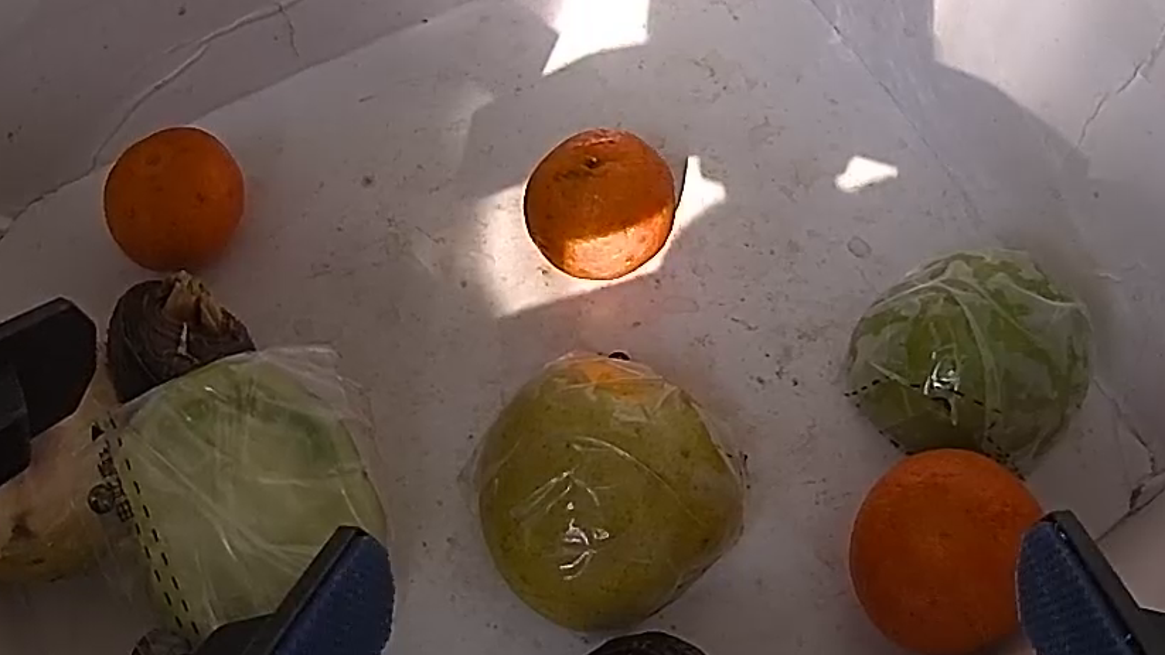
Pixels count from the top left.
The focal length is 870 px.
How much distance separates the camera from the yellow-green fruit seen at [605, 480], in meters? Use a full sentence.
From where the picture was taken, the yellow-green fruit seen at [605, 480] is about 0.178m away.
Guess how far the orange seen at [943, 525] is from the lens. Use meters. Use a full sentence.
The orange seen at [943, 525] is at a depth of 0.170m.
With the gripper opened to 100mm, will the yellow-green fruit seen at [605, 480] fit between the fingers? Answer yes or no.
Yes
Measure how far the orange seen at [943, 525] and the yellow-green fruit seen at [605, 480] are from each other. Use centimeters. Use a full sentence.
The distance separating the orange seen at [943, 525] and the yellow-green fruit seen at [605, 480] is roughly 7.0cm.
